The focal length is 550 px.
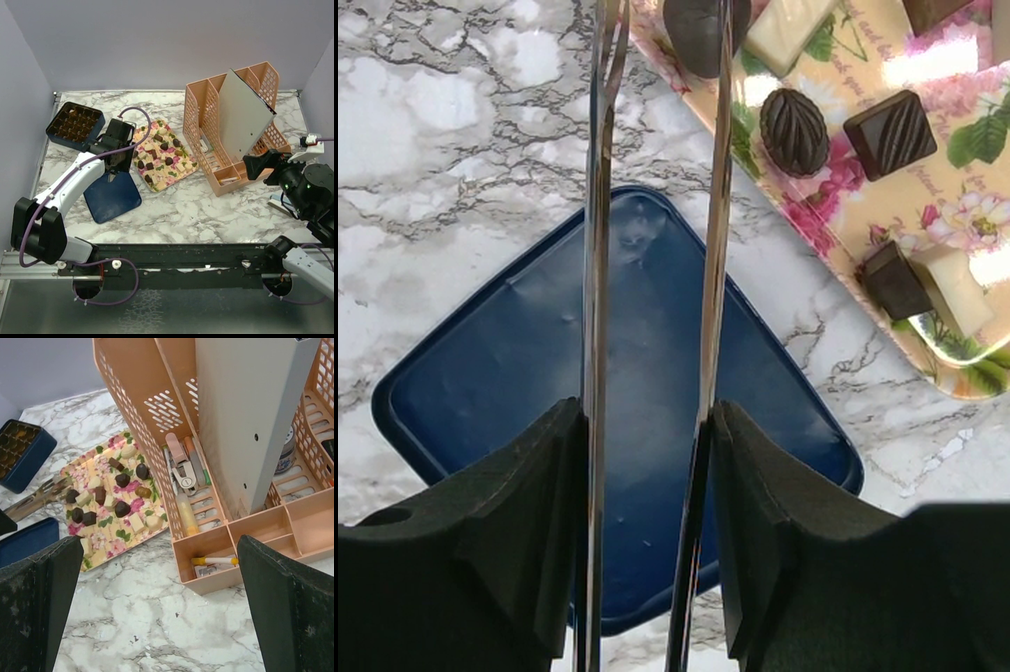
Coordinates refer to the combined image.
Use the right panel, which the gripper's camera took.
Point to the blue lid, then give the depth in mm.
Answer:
(641, 350), 260 mm

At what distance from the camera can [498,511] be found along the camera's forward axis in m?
0.074

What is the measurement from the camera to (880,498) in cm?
27.1

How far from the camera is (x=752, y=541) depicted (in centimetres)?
7.1

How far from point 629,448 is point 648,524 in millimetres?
45

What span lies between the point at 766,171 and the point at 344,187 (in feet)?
0.633

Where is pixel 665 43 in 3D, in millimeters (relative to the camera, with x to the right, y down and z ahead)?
(-4, -115, 215)

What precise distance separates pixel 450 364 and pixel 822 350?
0.180 metres

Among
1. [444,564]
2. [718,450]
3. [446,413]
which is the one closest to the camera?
[444,564]

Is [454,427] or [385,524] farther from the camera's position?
[454,427]

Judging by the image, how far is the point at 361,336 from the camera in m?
0.274

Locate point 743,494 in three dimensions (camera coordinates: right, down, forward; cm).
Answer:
(1.1, 2.4, 8.4)

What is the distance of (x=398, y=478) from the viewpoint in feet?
0.974

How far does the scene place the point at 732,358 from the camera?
0.840ft

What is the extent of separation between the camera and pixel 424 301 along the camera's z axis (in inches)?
10.43

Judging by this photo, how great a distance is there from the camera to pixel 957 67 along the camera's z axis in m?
0.209

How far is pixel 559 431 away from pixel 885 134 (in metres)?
0.168

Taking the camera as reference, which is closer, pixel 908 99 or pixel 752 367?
pixel 908 99
